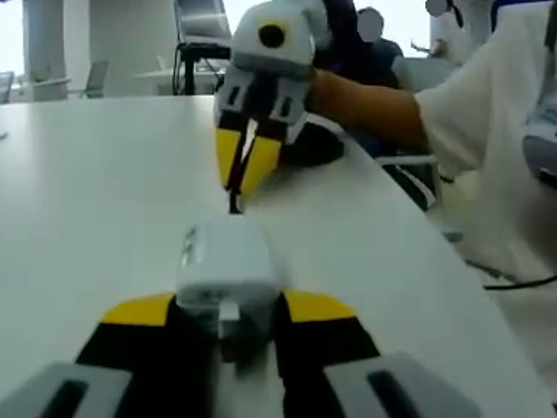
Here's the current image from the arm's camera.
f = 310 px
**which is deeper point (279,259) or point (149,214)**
point (149,214)

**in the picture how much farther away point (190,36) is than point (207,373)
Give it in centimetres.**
66.8 cm

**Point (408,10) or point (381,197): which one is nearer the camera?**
point (381,197)

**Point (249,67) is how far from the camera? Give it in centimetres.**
25.1 cm

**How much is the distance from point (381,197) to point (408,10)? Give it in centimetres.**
545.5 cm

